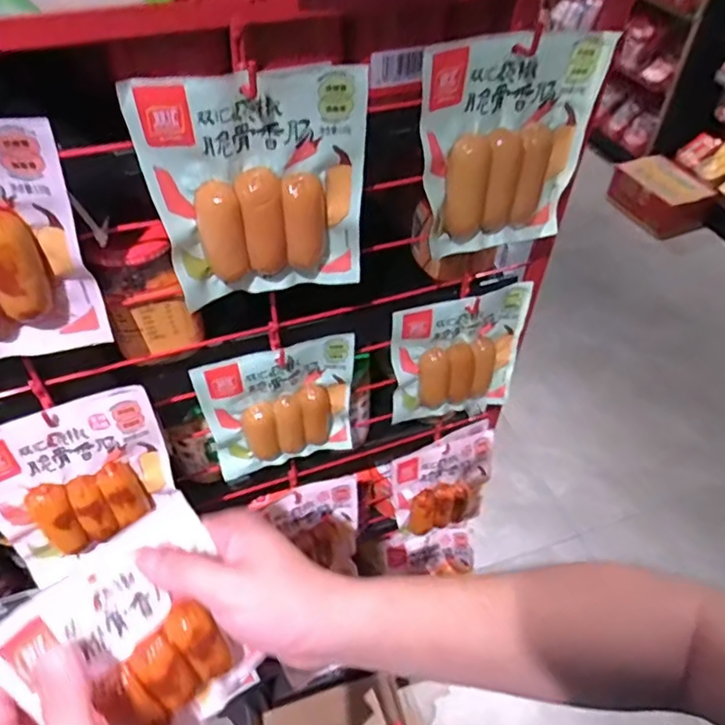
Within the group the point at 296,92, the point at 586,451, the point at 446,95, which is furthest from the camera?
the point at 586,451

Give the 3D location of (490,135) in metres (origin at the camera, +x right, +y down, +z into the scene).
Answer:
(0.086, -0.152, 0.390)

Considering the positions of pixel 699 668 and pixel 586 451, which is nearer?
pixel 699 668

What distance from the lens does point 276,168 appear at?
13.62 inches

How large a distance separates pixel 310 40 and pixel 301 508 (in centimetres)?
44.8

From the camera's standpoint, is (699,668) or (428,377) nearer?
(699,668)

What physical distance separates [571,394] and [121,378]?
69.55 inches

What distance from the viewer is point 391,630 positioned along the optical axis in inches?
13.40

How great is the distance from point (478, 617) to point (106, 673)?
0.22 metres

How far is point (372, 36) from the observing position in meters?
0.34

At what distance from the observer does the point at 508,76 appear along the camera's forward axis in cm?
36.4

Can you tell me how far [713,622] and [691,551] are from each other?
4.828 ft

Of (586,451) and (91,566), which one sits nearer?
(91,566)

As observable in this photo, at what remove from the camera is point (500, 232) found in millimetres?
435

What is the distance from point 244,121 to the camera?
32.3 centimetres

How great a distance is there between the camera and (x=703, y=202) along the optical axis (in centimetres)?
246.9

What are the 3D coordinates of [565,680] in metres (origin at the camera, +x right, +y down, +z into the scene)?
(0.122, 0.191, 0.350)

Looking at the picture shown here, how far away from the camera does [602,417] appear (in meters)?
1.94

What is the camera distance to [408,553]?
805 millimetres

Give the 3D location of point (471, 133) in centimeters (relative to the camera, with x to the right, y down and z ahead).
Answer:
(7.2, -15.0, 38.3)

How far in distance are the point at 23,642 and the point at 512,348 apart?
1.460ft

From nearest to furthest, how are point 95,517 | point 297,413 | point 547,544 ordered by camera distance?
point 95,517
point 297,413
point 547,544

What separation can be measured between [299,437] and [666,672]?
322mm
